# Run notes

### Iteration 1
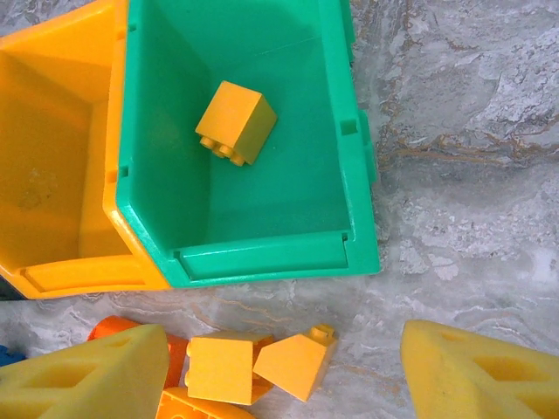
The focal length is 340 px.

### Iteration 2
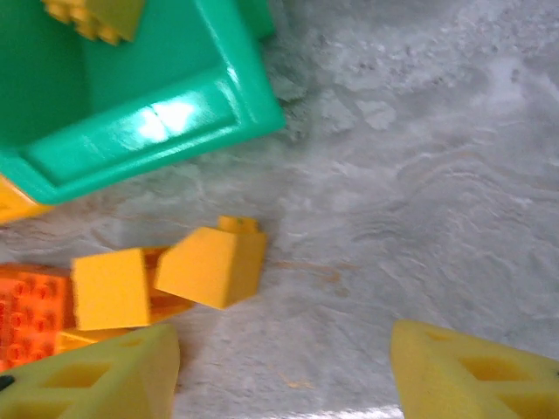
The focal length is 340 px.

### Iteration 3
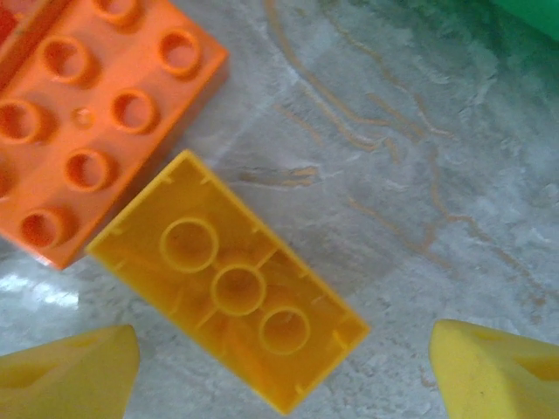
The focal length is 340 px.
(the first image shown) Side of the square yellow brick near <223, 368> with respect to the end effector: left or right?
left

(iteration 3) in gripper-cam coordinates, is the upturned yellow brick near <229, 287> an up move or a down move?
up

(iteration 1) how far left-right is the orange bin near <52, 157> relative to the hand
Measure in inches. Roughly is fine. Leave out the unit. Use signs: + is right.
-7

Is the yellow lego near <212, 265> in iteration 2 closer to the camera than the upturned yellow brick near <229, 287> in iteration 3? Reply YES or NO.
NO

